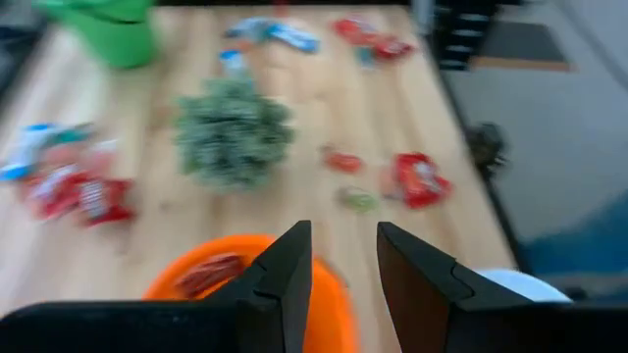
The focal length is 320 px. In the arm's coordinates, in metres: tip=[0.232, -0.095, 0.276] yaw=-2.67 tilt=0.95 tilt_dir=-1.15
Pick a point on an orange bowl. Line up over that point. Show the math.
Orange bowl: at (330, 329)
Where the gripper would land: (306, 343)
Gap right in the picture ≈ 0.014 m
Gap up in the picture ≈ -0.003 m
Picture right, in the arm's axes = (cos(yaw), sin(yaw)) = (cos(-2.67), sin(-2.67)) = (-0.891, -0.454)
Picture up, in the arm's axes = (-sin(yaw), cos(yaw)) = (0.454, -0.891)
Move = gap right × picture right + gap up × picture up = 0.014 × (-0.891, -0.454) + (-0.003) × (0.454, -0.891) = (-0.014, -0.004) m
Goal = tip + move = (0.232, -0.095) + (-0.014, -0.004) = (0.218, -0.099) m
Distance to move = √((-0.014)² + (-0.004)²) = 0.015 m
Lined up to begin with (within 0.02 m)? 0.015 < 0.02, so yes
